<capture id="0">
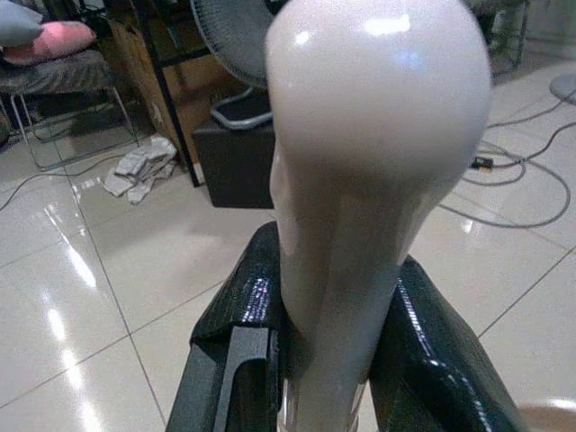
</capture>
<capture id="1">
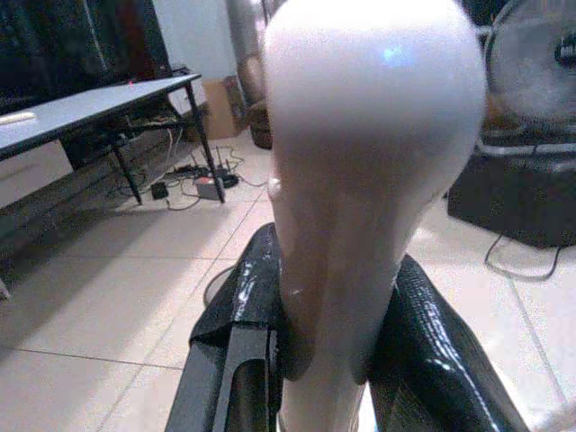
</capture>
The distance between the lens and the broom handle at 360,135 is 5.3 cm.
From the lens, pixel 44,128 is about 100.5 cm away.
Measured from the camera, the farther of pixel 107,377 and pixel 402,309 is pixel 107,377.
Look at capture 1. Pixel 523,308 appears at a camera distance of 97.7 cm.
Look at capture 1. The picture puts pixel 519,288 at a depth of 103.3 cm.
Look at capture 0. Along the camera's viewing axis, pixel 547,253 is 93.4 cm out.
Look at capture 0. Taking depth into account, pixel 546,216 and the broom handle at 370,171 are 120.5 cm apart.
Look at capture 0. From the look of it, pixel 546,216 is 103.2 cm from the camera.
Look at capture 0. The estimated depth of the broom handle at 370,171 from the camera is 5.7 cm.
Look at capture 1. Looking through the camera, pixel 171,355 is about 103.3 cm away.
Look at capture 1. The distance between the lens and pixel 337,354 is 6.6 cm.
